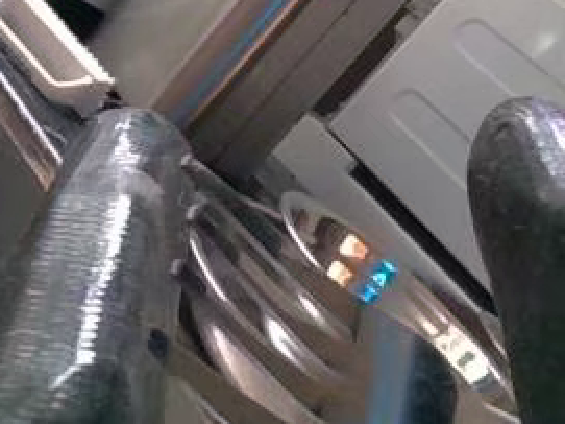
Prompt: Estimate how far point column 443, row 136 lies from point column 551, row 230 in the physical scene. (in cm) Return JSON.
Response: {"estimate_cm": 62.3}

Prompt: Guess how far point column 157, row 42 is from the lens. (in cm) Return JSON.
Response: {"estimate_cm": 45.4}

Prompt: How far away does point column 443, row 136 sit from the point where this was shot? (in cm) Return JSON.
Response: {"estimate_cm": 68.8}

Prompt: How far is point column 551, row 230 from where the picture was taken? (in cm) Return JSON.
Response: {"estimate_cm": 7.7}

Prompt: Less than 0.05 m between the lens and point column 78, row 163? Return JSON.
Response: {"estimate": false}

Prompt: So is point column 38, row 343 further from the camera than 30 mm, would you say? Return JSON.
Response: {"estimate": true}

